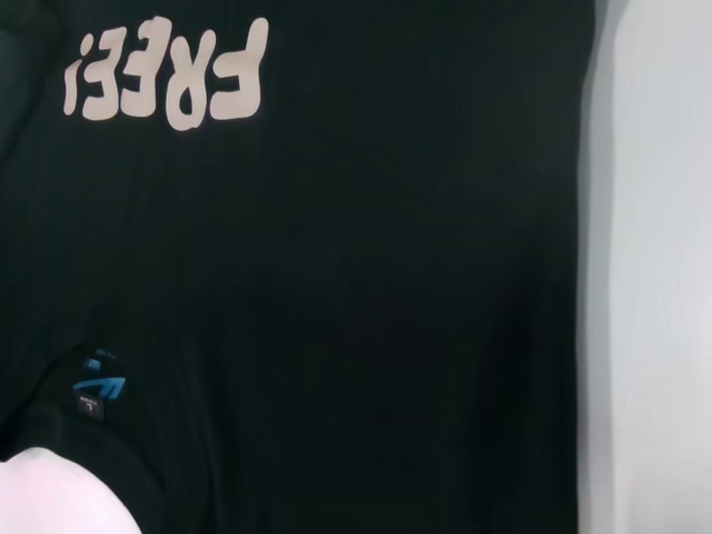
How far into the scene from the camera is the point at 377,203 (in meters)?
0.268

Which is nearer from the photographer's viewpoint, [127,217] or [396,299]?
[396,299]

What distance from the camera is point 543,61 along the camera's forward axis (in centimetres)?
23.4

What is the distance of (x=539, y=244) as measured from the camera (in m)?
0.226

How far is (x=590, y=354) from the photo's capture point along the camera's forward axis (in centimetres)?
21.2

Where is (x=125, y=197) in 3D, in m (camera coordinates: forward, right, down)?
(0.371, -0.130, -0.039)

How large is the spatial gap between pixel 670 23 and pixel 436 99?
8.3 centimetres

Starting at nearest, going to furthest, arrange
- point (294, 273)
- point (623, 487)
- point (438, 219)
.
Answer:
point (623, 487) < point (438, 219) < point (294, 273)

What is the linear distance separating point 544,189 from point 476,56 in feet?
0.196

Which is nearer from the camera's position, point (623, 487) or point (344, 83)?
point (623, 487)

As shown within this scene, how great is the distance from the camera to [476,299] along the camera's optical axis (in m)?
0.236

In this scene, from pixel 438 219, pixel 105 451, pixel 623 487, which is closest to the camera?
pixel 623 487

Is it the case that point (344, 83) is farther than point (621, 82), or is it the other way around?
point (344, 83)

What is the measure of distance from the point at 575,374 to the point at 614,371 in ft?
0.039

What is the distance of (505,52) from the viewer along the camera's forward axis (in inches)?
9.57

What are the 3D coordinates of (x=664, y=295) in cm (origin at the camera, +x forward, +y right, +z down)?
(20.1, 8.9, 0.8)

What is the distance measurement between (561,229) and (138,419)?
22.7 cm

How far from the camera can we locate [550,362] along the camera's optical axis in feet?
0.717

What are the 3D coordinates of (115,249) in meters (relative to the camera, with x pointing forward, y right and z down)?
(0.369, -0.135, -0.011)

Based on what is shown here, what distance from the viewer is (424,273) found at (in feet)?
0.821

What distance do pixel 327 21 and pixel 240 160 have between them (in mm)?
74

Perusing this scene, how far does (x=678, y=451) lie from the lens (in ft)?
0.634

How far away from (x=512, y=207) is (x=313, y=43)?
128 mm
